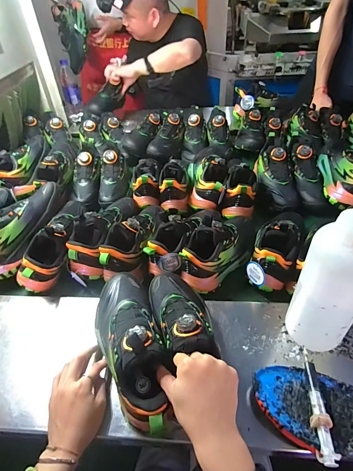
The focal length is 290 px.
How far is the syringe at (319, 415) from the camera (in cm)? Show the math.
Edges: (303, 349), (333, 468)
True size across the view ≈ 17.1 cm
Apparent size = √((333 − 303)² + (468 − 349)²) = 123 px
Depth = focal length × true size ÷ apparent size = 290 × 17.1 ÷ 123 = 40.3 cm
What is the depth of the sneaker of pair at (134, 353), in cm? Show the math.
Edges: (109, 280), (162, 429)
True size across the view ≈ 23.6 cm
Apparent size = √((162 − 109)² + (429 − 280)²) = 158 px
Depth = focal length × true size ÷ apparent size = 290 × 23.6 ÷ 158 = 43.3 cm
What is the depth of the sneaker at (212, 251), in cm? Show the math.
Edges: (183, 279), (250, 218)
True size across the view ≈ 19.5 cm
Apparent size = √((250 − 183)² + (279 − 218)²) = 91 px
Depth = focal length × true size ÷ apparent size = 290 × 19.5 ÷ 91 = 62.1 cm
